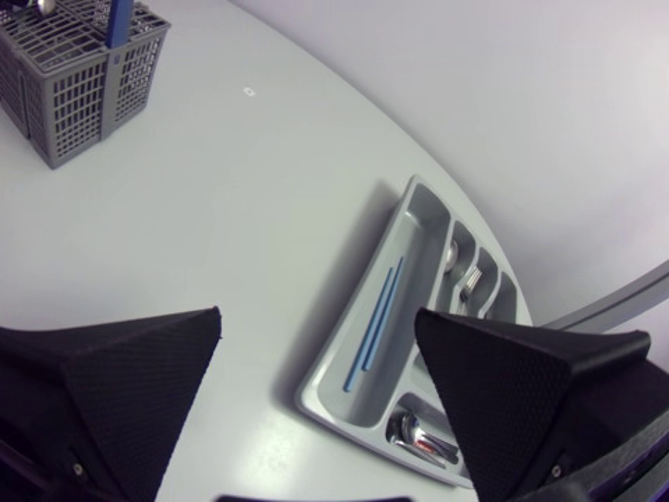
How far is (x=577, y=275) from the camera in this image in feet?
2.343

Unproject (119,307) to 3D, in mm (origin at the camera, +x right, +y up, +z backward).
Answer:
(-176, -49, -214)

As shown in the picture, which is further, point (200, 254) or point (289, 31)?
point (289, 31)

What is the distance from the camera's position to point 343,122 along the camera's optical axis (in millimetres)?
522

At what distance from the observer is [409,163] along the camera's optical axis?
0.584m

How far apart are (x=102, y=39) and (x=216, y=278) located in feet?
0.809

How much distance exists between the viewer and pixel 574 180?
565mm

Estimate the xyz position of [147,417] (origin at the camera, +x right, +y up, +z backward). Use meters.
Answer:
(-0.042, -0.038, -0.055)

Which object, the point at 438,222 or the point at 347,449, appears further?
the point at 438,222

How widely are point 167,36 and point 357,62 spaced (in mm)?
394

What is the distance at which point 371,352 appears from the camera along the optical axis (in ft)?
1.086

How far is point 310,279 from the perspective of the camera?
1.104 feet

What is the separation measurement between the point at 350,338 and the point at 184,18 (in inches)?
24.12

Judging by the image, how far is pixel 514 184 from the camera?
644 mm

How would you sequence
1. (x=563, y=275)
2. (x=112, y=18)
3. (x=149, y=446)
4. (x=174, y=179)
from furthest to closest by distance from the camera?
(x=563, y=275)
(x=174, y=179)
(x=112, y=18)
(x=149, y=446)

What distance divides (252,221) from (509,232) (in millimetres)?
673

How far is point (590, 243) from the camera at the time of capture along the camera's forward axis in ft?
2.096
